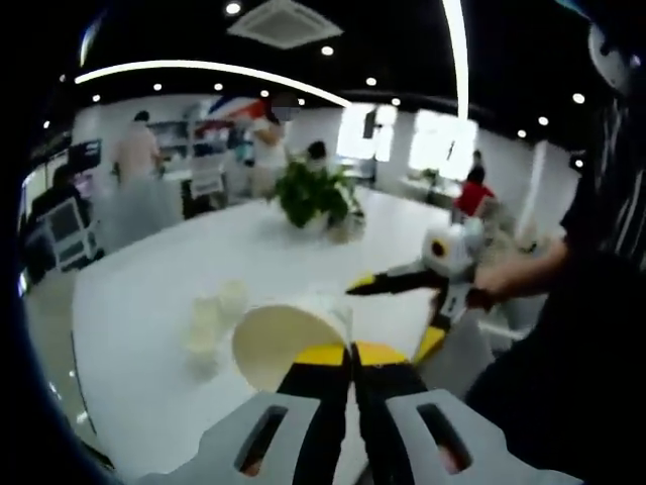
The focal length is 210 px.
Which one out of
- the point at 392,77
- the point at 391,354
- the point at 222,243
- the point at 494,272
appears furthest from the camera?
the point at 392,77

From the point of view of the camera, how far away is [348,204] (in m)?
0.879

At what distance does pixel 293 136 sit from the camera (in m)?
5.967

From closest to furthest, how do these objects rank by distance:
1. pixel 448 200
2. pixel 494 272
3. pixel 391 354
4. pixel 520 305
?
pixel 391 354 → pixel 494 272 → pixel 520 305 → pixel 448 200

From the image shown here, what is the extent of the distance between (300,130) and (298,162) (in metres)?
5.973

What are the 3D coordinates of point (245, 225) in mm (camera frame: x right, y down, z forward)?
(-491, -111, 971)

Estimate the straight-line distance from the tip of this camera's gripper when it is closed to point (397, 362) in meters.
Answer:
0.048

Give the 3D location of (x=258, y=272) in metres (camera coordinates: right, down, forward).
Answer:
(-0.286, 0.078, 0.663)

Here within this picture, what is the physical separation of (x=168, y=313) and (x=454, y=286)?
0.660 meters

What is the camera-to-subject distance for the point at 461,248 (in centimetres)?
24.7

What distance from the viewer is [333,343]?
3.76 inches

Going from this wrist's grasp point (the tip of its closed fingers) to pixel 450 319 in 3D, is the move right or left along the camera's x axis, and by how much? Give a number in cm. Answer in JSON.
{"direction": "right", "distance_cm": 12.4}

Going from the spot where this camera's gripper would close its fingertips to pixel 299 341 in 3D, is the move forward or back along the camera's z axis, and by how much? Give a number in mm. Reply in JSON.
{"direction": "back", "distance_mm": 27}

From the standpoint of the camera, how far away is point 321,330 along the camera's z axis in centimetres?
9.5

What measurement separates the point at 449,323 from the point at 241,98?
6.225 m

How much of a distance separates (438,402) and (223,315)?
0.527m

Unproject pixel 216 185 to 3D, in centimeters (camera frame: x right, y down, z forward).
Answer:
(-177.7, -86.4, 247.4)

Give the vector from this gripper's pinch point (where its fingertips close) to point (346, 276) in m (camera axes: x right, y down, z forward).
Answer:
(0.005, 0.042, 0.590)

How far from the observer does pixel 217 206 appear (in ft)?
8.845

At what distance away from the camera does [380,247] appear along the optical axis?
949 millimetres

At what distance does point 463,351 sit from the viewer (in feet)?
1.083

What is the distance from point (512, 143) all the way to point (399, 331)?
17.486 feet

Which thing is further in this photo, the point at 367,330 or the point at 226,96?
the point at 226,96

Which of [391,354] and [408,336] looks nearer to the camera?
[391,354]

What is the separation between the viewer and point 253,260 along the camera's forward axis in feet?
2.366

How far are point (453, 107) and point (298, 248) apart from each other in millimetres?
5251

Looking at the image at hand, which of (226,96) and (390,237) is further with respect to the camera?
(226,96)
